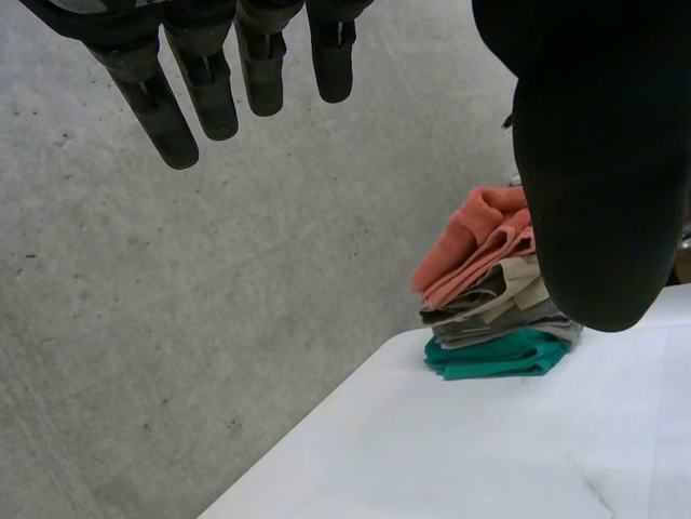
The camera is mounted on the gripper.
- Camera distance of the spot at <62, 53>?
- Maybe 626 mm.
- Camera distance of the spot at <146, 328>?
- Maybe 619 mm.
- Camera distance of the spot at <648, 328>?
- Maybe 543 mm.
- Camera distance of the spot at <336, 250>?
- Maybe 929 mm.
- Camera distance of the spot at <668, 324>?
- Maybe 532 mm.
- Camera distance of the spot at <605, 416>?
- Maybe 429 mm.
